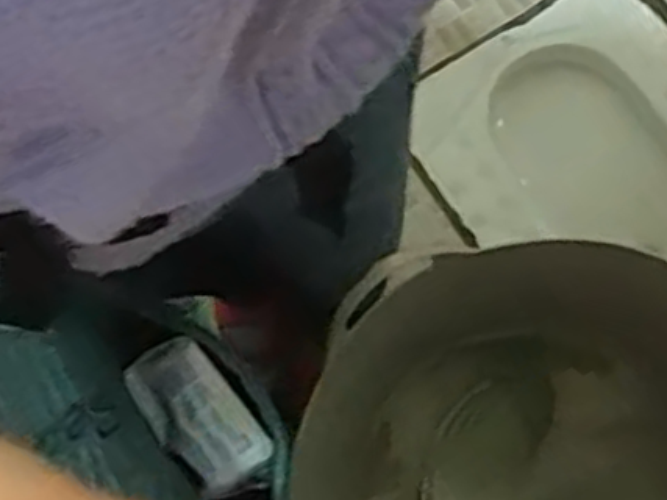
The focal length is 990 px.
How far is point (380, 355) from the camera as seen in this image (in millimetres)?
1226

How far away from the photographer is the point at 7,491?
0.348m

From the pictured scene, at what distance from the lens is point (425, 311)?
3.827 ft

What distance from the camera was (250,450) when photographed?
2.273 feet

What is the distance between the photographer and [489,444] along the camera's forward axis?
1.164 meters

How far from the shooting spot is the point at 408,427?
1.194 m

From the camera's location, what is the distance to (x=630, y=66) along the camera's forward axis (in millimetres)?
1295
